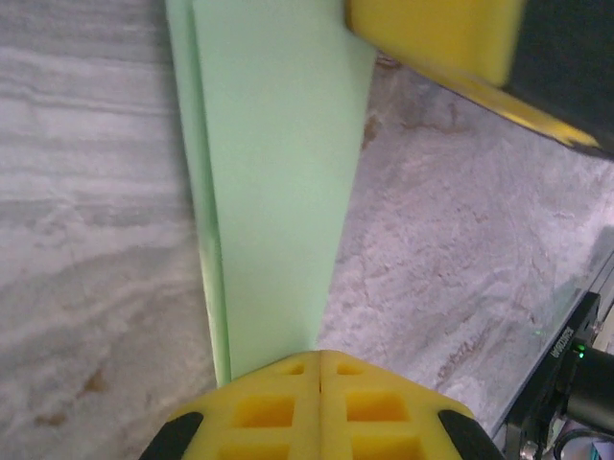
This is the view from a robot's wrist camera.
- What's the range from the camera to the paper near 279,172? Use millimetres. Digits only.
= 82
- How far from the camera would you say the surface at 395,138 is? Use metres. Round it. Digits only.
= 0.11
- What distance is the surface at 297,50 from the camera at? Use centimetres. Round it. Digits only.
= 8
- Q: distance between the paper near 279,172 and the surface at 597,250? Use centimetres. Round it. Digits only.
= 40
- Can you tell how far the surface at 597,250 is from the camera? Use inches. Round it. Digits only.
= 14
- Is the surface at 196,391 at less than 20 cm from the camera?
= yes
